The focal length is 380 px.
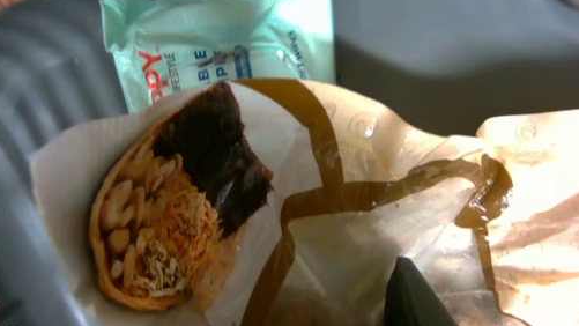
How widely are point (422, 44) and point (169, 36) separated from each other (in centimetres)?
9.2

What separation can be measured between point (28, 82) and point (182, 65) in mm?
67

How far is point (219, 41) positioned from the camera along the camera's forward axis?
0.12 m

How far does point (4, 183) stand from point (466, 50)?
190 millimetres

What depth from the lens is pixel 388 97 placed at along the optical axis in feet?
0.48

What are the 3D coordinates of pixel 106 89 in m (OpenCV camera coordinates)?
(-0.071, -0.029, 0.145)

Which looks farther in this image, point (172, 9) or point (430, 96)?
point (430, 96)

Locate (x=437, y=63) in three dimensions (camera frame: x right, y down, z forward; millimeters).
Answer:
(57, -38, 142)

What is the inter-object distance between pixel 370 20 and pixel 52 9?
11.4 cm

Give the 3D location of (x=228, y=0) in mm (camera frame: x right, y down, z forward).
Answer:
(-21, -56, 127)

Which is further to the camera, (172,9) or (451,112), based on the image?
(451,112)

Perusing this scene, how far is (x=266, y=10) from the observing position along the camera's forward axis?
0.13m

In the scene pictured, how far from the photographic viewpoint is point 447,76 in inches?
5.65

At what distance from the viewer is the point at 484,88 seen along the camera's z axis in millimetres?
145

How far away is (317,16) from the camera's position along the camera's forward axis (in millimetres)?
130

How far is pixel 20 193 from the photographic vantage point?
0.505 ft

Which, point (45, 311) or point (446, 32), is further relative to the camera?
point (45, 311)

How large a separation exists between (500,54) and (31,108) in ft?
0.60

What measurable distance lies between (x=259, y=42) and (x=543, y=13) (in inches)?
4.22

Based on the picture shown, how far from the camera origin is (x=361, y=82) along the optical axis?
0.473 ft

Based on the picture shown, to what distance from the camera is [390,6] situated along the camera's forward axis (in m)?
0.14
